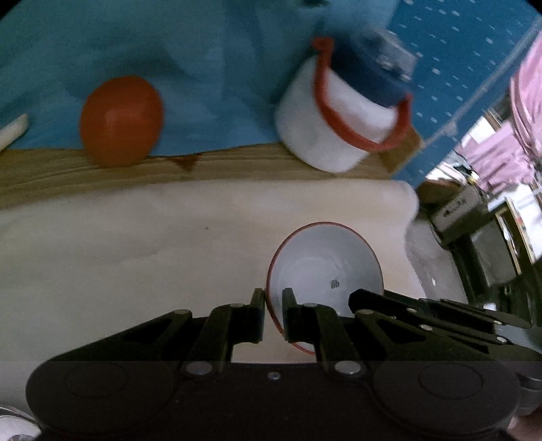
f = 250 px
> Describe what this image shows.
A black gripper is at a pale surface with a white, reddish-rimmed cup-like object near its fingers, while a round orange-red object, a white container with a red handle-like band and a blue surface are behind.
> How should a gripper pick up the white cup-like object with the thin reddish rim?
Close the fingers gently around its sides and keep it steady, so it isn't squashed or dropped.
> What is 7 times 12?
84
> What is the distance between the camera and the red ball at <122, 120>? Tell me briefly.
Depth: 5.7 inches.
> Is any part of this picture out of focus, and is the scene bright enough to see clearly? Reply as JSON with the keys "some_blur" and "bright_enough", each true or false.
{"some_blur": true, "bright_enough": true}
